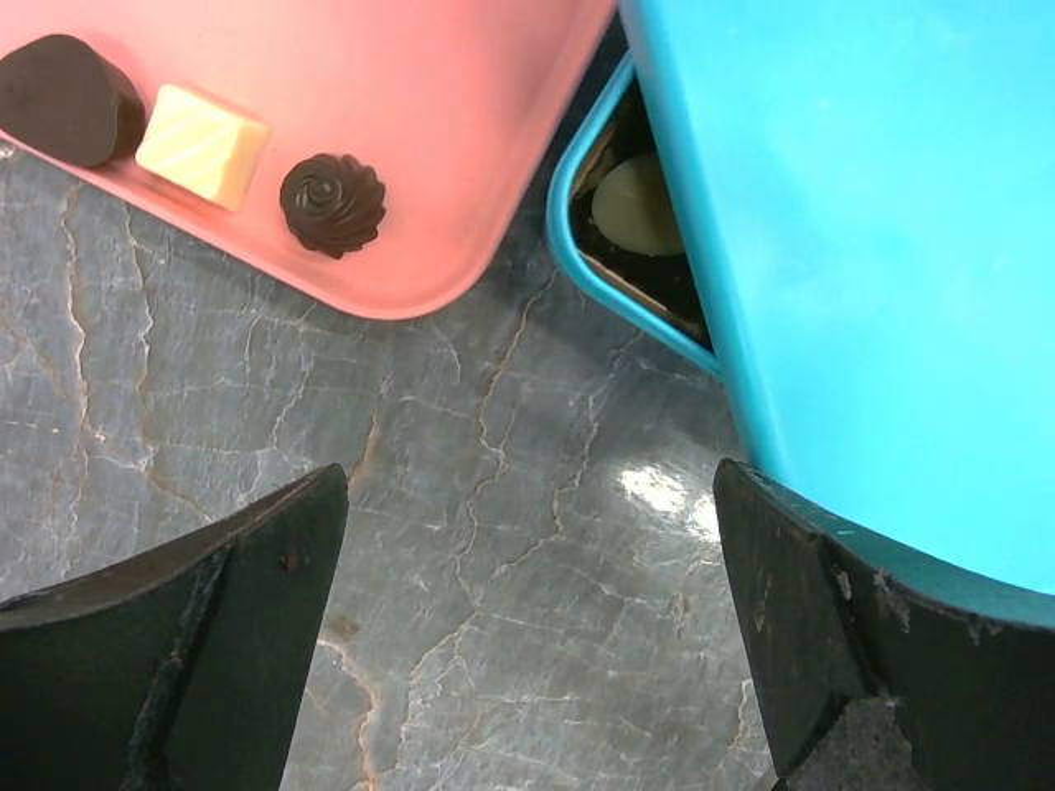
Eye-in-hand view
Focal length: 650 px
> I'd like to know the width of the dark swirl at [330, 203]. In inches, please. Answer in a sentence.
Side to side, the width of the dark swirl at [330, 203] is about 1in.
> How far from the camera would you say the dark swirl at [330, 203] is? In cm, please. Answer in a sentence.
From the viewpoint of this photo, the dark swirl at [330, 203] is 17cm away.
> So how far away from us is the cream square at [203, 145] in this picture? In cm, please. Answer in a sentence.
The cream square at [203, 145] lies at roughly 17cm from the camera.
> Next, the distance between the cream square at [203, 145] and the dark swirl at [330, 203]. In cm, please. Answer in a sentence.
As the crow flies, the cream square at [203, 145] to the dark swirl at [330, 203] is 4cm.
